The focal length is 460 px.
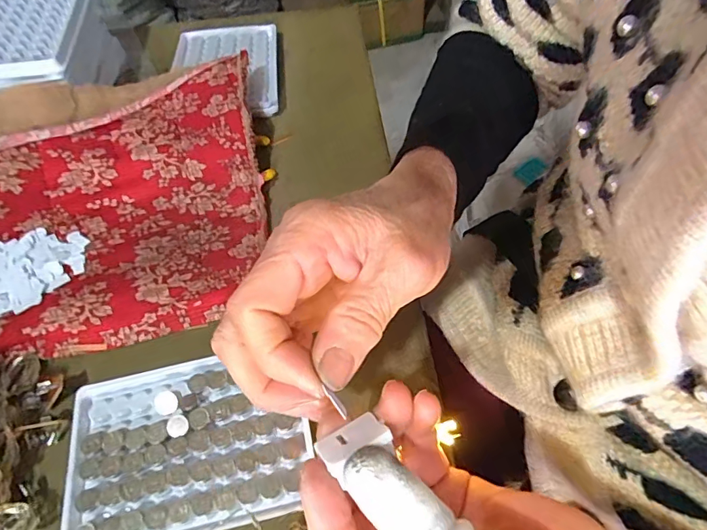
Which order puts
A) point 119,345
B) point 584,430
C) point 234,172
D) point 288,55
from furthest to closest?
point 288,55
point 234,172
point 119,345
point 584,430

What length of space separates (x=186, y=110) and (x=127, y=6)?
1323 mm

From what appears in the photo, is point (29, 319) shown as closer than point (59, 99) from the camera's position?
Yes

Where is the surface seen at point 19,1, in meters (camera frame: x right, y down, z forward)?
(-0.288, -0.227, 0.407)

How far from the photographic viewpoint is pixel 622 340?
0.200 metres

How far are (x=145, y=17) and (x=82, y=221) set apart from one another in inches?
56.77

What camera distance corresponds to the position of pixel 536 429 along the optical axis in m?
0.275

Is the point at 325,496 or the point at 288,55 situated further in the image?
the point at 288,55

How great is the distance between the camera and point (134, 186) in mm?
350

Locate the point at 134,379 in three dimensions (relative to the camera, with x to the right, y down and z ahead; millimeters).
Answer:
(-129, 68, 272)

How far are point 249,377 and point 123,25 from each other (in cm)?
161.6

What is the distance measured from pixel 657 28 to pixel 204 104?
0.301 metres

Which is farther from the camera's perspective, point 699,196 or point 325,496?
point 325,496

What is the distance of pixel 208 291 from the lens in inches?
11.94

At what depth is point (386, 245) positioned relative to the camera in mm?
182

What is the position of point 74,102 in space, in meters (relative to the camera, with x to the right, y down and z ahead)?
(-0.217, -0.126, 0.366)

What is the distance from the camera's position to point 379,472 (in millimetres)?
160

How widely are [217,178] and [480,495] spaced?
0.893 ft

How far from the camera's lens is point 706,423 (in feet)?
0.626

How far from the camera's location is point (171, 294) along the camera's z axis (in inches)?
11.93

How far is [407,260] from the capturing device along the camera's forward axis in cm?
17.9

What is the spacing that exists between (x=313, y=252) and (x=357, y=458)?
7.6 centimetres

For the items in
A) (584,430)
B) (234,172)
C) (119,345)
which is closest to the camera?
(584,430)
